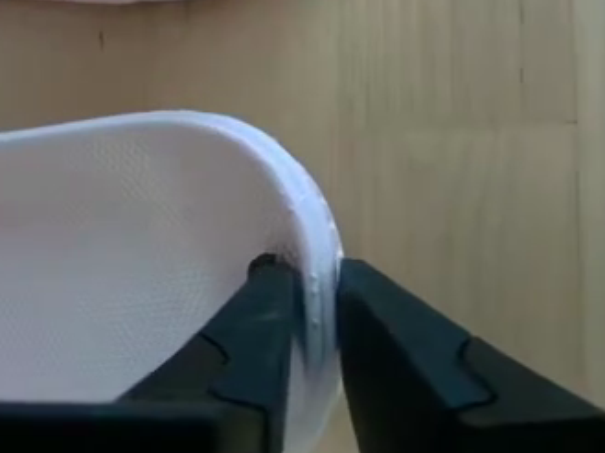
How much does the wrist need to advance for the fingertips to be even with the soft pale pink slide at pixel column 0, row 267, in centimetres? Approx. 2.7 cm
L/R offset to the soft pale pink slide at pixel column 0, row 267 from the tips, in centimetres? Left by 6.7 cm
